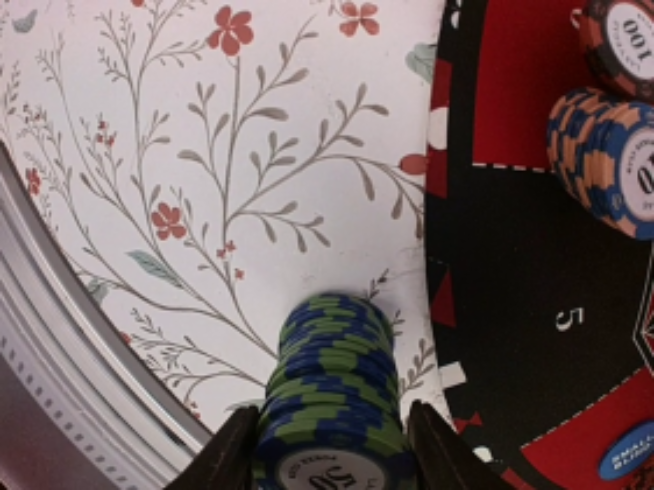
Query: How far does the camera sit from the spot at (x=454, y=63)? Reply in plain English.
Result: The distance between the lens and the spot at (x=454, y=63) is 99 mm.
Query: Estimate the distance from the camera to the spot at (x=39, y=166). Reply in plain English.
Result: The depth of the spot at (x=39, y=166) is 131 mm.
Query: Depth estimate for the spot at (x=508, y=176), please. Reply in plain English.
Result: The scene depth at the spot at (x=508, y=176) is 106 mm.
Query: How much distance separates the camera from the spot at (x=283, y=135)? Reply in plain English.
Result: In camera coordinates, the spot at (x=283, y=135) has a depth of 115 mm.
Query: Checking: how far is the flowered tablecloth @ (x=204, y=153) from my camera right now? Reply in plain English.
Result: By my estimate, the flowered tablecloth @ (x=204, y=153) is 120 mm from the camera.
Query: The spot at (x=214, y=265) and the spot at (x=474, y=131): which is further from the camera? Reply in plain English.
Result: Of the spot at (x=214, y=265) and the spot at (x=474, y=131), the more remote from the camera is the spot at (x=214, y=265).
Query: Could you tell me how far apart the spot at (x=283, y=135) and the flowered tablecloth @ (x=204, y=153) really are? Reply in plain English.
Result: distance from the spot at (x=283, y=135) to the flowered tablecloth @ (x=204, y=153) is roughly 31 mm
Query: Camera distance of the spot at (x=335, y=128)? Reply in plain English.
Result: Looking through the camera, the spot at (x=335, y=128) is about 112 mm away.
